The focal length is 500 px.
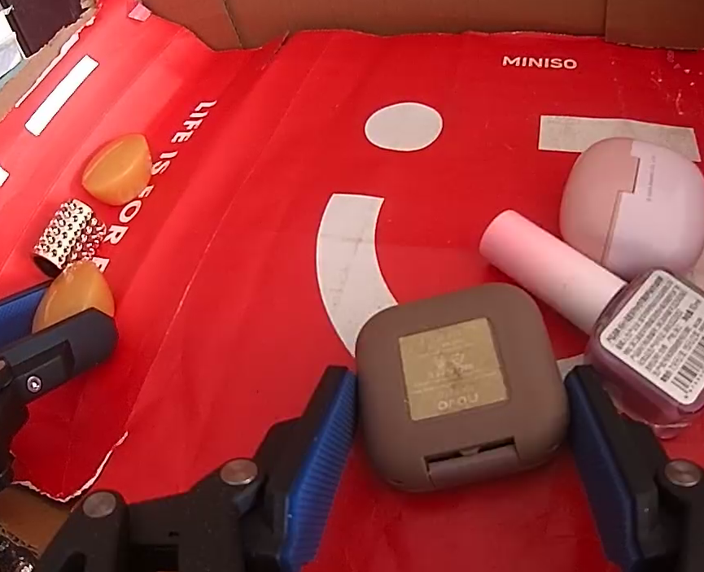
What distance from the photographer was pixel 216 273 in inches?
6.80

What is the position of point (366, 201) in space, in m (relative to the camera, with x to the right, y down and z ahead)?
(0.005, -0.030, 0.175)

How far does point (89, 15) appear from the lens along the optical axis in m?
0.24

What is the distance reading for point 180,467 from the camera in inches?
5.33

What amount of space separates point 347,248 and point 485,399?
76 mm

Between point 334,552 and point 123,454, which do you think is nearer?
point 334,552

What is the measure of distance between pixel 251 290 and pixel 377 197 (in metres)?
0.06

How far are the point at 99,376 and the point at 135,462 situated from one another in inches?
1.54

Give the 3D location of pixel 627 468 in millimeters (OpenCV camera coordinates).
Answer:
(45, 33, 72)

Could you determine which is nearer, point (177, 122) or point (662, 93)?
point (662, 93)

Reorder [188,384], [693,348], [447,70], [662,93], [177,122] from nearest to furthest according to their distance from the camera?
[693,348]
[188,384]
[662,93]
[447,70]
[177,122]

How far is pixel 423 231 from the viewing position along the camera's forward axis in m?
0.16

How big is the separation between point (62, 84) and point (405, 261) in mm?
228

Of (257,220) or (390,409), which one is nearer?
(390,409)

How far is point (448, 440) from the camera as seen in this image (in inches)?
4.04

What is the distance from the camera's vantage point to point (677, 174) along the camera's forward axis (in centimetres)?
12.1

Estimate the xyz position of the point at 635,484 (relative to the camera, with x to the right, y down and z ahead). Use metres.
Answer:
(0.044, 0.034, 0.067)

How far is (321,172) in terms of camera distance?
0.19 metres

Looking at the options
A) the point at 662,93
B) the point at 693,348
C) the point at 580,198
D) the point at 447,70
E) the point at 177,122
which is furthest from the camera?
the point at 177,122

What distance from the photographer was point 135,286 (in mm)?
180

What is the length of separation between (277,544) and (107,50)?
291 millimetres

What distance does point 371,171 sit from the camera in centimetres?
18.4
